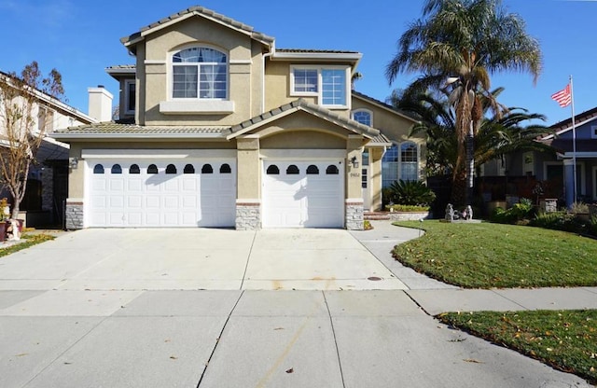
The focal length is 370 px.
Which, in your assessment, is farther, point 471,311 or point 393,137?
point 393,137

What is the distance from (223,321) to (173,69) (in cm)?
1225

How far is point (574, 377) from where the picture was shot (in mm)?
3752

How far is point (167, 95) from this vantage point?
47.9ft

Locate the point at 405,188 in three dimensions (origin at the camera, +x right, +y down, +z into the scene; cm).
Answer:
(520, -25, 1823)

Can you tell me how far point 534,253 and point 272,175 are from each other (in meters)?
8.16

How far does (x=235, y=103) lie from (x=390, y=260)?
29.1ft

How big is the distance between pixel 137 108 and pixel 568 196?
2092 cm

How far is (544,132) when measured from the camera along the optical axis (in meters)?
19.5

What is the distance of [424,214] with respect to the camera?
17.3 metres

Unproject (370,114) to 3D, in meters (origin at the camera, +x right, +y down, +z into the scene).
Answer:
(3.73, -4.11, 19.33)

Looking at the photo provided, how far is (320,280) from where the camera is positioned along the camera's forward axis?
24.5 ft

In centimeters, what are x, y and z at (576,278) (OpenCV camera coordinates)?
(543, 165, 731)

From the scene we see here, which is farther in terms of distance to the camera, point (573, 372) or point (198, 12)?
point (198, 12)

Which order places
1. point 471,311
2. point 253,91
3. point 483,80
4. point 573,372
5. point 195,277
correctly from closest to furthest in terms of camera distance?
point 573,372 → point 471,311 → point 195,277 → point 253,91 → point 483,80

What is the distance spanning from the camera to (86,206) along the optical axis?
43.2 feet

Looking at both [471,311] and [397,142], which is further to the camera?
[397,142]

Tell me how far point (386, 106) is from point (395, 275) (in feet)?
43.0

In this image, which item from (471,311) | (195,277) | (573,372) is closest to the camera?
(573,372)

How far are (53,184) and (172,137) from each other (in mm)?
7417

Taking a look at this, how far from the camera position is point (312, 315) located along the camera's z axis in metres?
5.50

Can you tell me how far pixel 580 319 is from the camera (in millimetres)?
5195

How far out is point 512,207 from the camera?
16125 mm
